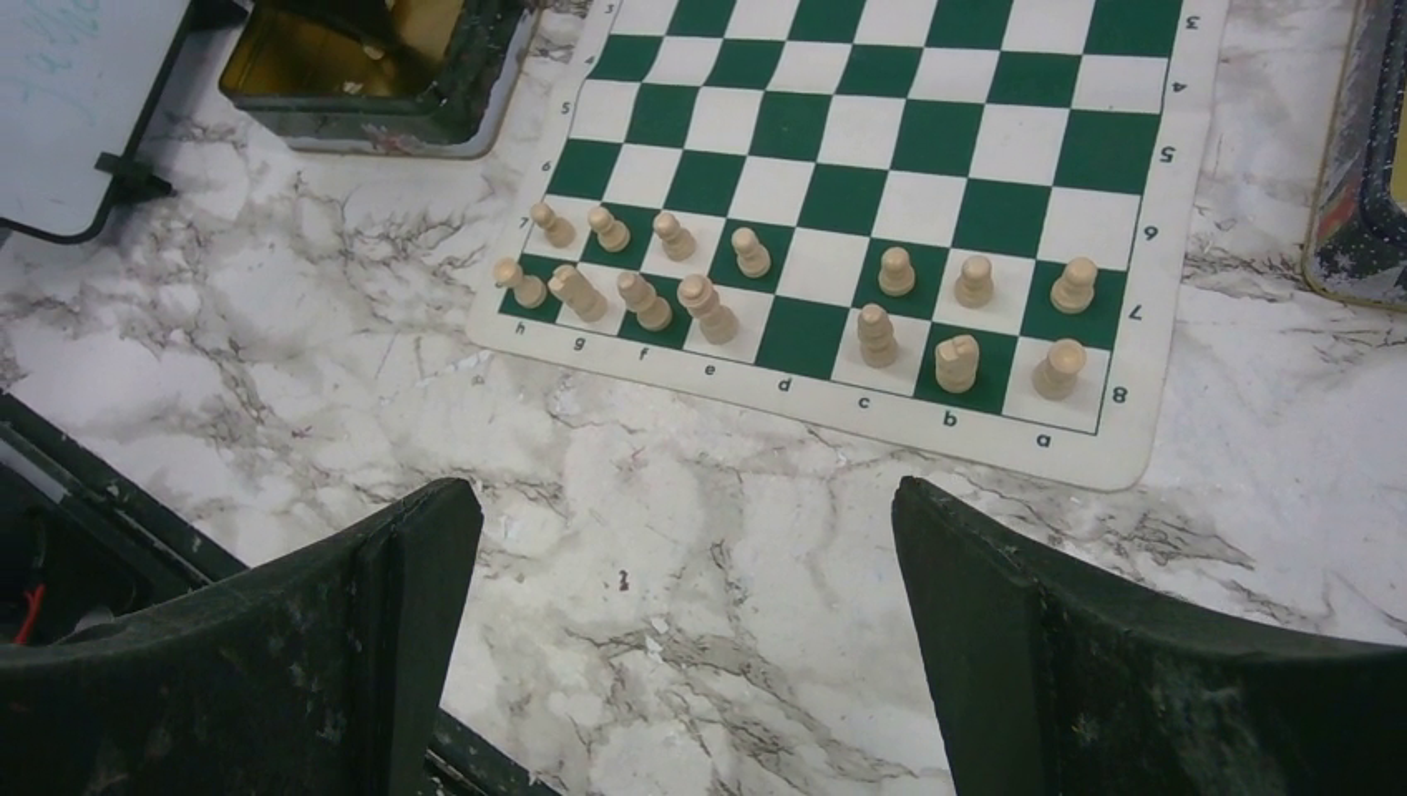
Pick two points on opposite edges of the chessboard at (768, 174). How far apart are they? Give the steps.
Real size ≈ 33.0 cm
Edges: (543, 134), (1184, 248)
Apparent size = sqrt((1184 - 543)^2 + (248 - 134)^2) = 651 px
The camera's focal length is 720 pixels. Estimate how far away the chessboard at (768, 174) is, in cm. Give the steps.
Distance from the camera = focal length * real size / apparent size = 720 * 33.0 / 651 = 36.5 cm
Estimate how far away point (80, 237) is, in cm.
47.5
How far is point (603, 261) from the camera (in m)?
0.382
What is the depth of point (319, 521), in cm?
38.9
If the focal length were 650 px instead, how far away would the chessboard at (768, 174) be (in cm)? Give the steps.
Distance from the camera = focal length * real size / apparent size = 650 * 33.0 / 651 = 32.9 cm
